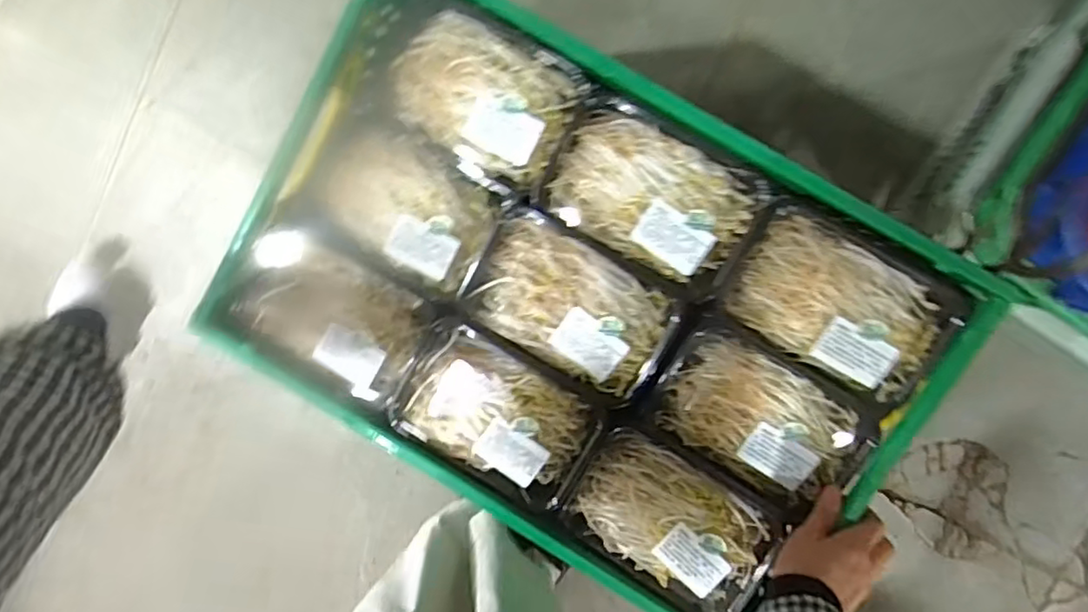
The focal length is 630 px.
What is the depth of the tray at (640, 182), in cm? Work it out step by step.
Edges: (566, 141), (741, 238)
Real size ≈ 17.7 cm
Apparent size = √((741 − 566)² + (238 − 141)²) = 200 px
Depth = focal length × real size / apparent size = 630 × 17.7 / 200 = 55.8 cm
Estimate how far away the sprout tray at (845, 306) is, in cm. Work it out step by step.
Edges: (753, 243), (932, 362)
Real size ≈ 18.5 cm
Apparent size = √((932 − 753)² + (362 − 243)²) = 215 px
Depth = focal length × real size / apparent size = 630 × 18.5 / 215 = 54.2 cm
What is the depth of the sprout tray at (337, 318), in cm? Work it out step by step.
Edges: (249, 257), (417, 349)
Real size ≈ 17.8 cm
Apparent size = √((417 − 249)² + (349 − 257)²) = 192 px
Depth = focal length × real size / apparent size = 630 × 17.8 / 192 = 58.4 cm
